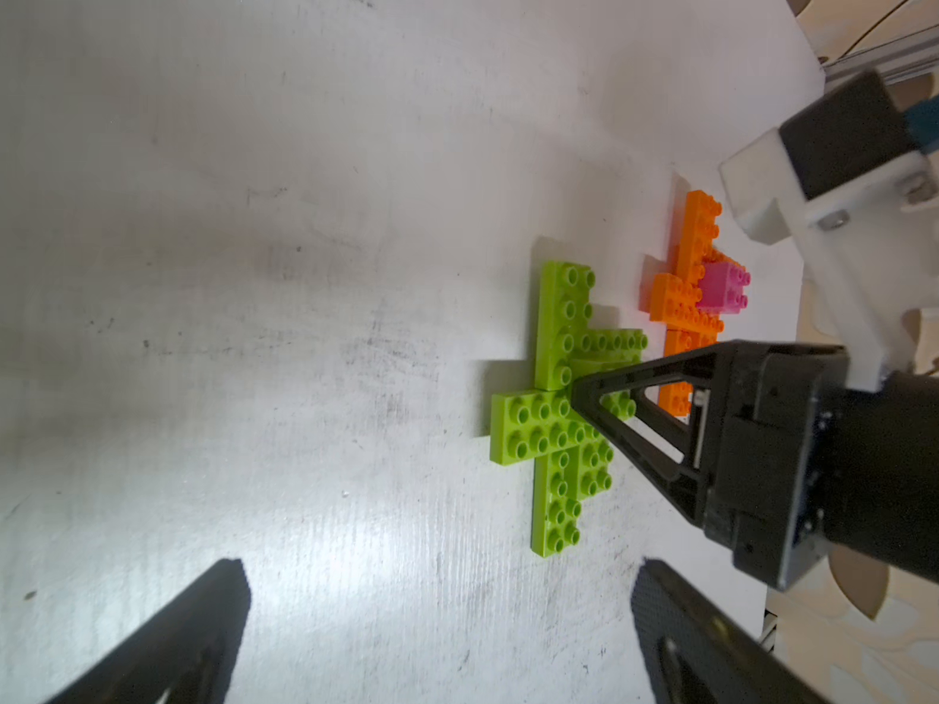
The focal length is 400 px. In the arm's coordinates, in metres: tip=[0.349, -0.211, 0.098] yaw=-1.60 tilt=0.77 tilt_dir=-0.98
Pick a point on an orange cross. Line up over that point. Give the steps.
Orange cross: at (688, 295)
Spot straight below the gripper: (316, 483)
Gap right in the image ≈ 0.260 m
Gap up in the image ≈ 0.082 m
Image right, in the arm's axes = (cos(yaw), sin(yaw)) = (cos(-1.60), sin(-1.60)) = (-0.029, -1.000)
Image up, in the arm's axes = (-sin(yaw), cos(yaw)) = (1.000, -0.029)
Move = gap right × image right + gap up × image up = 0.260 × (-0.029, -1.000) + 0.082 × (1.000, -0.029) = (0.074, -0.262) m
New position = tip + move = (0.349, -0.211) + (0.074, -0.262) = (0.423, -0.473) m
Length of the move = √(0.074² + (-0.262)²) = 0.272 m
Lined up before the move (within 0.02 m)? 0.272 ≥ 0.02, so no
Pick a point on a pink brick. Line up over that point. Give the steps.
Pink brick: at (723, 288)
Spot straight below the gripper: (316, 483)
Gap right in the image ≈ 0.281 m
Gap up in the image ≈ 0.086 m
Image right, in the arm's axes = (cos(yaw), sin(yaw)) = (cos(-1.60), sin(-1.60)) = (-0.029, -1.000)
Image up, in the arm's axes = (-sin(yaw), cos(yaw)) = (1.000, -0.029)
Move = gap right × image right + gap up × image up = 0.281 × (-0.029, -1.000) + 0.086 × (1.000, -0.029) = (0.078, -0.283) m
New position = tip + move = (0.349, -0.211) + (0.078, -0.283) = (0.427, -0.494) m
Length of the move = √(0.078² + (-0.283)²) = 0.294 m
Lined up before the move (within 0.02 m)? 0.294 ≥ 0.02, so no
